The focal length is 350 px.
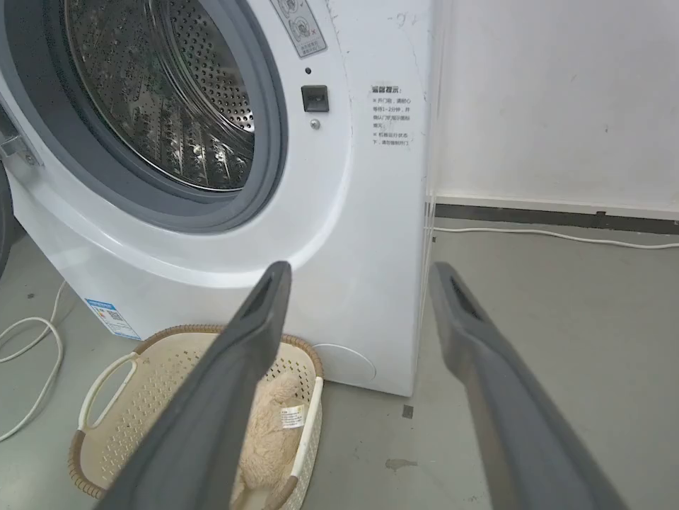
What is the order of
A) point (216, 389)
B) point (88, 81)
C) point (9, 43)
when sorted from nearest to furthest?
point (216, 389), point (9, 43), point (88, 81)

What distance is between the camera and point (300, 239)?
15.96 inches

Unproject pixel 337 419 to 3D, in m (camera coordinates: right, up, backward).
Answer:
(-0.003, -0.266, -0.562)

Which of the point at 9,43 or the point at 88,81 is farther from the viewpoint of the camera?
the point at 88,81

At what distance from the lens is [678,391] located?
52.2 centimetres

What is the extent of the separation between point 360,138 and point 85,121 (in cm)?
41.0

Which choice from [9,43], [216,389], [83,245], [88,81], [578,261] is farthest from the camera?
[578,261]

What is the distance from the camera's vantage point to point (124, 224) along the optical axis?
1.602 feet

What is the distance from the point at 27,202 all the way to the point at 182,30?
34.1cm

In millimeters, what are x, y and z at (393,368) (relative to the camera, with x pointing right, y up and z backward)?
(78, -164, -500)

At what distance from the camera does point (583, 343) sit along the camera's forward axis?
1.999ft

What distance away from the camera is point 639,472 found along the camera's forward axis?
0.452m

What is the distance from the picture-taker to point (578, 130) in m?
0.692

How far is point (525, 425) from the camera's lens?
0.200 ft

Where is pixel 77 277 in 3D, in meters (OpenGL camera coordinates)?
(-0.444, -0.038, -0.590)

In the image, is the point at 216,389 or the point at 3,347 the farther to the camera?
the point at 3,347

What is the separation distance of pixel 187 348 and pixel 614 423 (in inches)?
26.49

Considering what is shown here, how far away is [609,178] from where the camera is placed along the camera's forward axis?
731 millimetres

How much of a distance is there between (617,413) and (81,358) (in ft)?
3.228

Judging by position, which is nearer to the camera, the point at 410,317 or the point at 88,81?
the point at 410,317

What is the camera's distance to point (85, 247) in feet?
1.700

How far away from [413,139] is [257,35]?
152 millimetres

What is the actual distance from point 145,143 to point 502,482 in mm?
574
